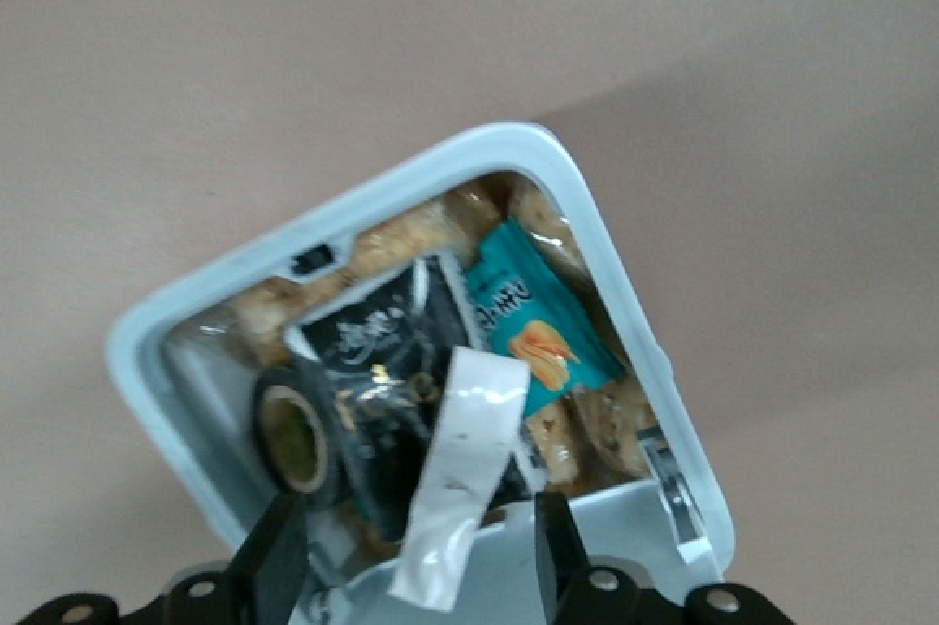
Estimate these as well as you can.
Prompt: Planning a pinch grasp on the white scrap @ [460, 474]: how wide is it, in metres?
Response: around 0.022 m

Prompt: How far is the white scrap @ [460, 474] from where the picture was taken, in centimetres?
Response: around 18.9 cm

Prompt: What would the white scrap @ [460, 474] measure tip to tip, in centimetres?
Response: around 8.0 cm

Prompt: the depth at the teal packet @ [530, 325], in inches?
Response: around 7.5 in

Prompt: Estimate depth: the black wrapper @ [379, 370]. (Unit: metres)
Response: around 0.193 m

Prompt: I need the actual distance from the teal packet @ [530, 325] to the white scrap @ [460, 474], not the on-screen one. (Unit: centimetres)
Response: around 5.0 cm

